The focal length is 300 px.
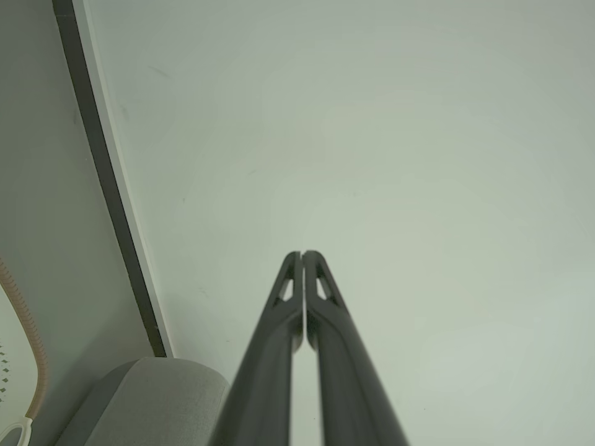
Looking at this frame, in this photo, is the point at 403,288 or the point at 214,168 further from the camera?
the point at 403,288

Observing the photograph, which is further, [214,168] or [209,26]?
[214,168]

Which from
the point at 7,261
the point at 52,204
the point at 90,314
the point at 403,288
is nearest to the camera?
the point at 7,261

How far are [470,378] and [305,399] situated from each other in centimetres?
56.6

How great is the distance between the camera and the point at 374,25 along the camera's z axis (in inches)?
23.03

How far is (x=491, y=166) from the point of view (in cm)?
68.3

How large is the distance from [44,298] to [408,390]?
107.9 centimetres

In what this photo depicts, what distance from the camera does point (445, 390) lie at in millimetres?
1003

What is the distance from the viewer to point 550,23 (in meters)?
0.562

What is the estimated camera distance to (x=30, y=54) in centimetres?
53.6

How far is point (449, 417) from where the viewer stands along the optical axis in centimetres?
106.7

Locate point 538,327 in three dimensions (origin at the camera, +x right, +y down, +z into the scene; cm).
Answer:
(72.9, 31.7, 87.2)

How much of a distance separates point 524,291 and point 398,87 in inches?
26.11

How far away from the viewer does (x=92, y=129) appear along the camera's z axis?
67.7 cm

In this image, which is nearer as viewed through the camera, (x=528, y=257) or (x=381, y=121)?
(x=381, y=121)

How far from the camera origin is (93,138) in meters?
0.686

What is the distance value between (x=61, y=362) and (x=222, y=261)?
411 mm

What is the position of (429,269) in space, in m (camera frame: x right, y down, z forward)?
(0.357, 0.125, 0.805)

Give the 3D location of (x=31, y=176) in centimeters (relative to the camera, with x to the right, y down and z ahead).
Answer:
(-49.2, -8.8, 54.4)

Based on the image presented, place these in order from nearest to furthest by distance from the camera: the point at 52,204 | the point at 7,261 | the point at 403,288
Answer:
the point at 7,261
the point at 52,204
the point at 403,288

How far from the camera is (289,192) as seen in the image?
28.81 inches

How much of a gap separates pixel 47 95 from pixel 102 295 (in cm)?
46.4

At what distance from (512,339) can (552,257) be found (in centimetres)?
29.8
